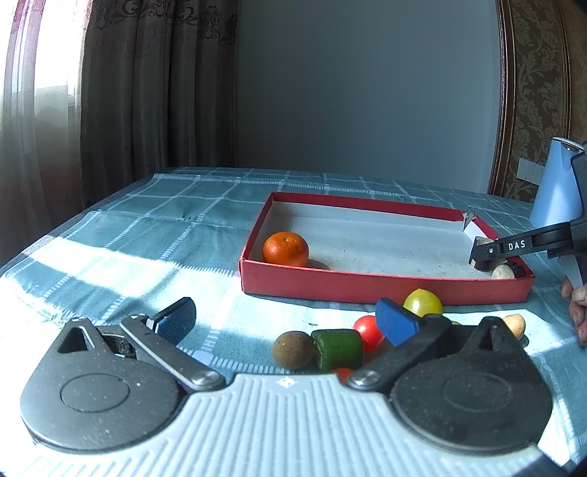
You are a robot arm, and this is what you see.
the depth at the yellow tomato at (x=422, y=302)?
approx. 186 millimeters
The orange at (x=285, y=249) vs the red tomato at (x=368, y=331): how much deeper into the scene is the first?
approx. 74 millimeters
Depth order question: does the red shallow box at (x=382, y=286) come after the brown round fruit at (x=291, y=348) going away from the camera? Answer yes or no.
yes
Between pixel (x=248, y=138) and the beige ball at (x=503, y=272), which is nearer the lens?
the beige ball at (x=503, y=272)
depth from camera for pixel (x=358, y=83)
approx. 1054 millimeters
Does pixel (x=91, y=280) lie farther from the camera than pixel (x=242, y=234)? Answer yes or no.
no
